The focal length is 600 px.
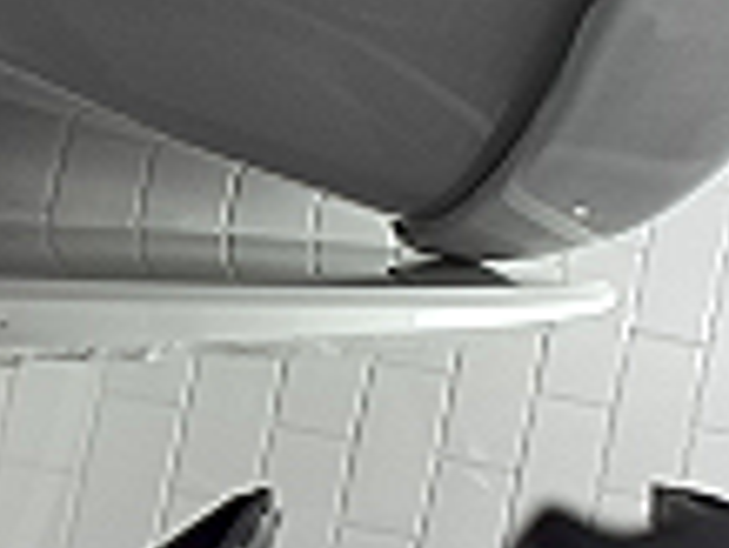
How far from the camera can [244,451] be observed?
20.94 inches

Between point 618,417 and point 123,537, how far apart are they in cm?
45.7

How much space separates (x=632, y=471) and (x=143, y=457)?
438 millimetres

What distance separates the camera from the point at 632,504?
53.5 centimetres

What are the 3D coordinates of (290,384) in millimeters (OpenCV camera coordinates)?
(-66, 98, 532)

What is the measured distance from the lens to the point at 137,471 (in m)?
0.540

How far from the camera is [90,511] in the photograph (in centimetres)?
53.5

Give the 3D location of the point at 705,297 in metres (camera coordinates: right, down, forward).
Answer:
(0.304, 0.021, 0.542)

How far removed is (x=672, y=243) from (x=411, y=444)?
300 millimetres

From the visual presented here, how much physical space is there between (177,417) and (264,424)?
0.271ft

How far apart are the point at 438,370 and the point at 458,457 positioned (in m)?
0.079

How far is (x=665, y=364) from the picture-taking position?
0.539 meters

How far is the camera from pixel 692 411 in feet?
1.769

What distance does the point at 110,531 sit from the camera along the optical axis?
0.534 metres

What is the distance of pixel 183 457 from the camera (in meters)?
0.534

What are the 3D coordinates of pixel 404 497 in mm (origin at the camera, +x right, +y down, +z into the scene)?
(35, 199, 531)

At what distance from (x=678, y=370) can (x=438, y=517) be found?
251 millimetres

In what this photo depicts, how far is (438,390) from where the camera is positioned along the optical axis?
0.533 m
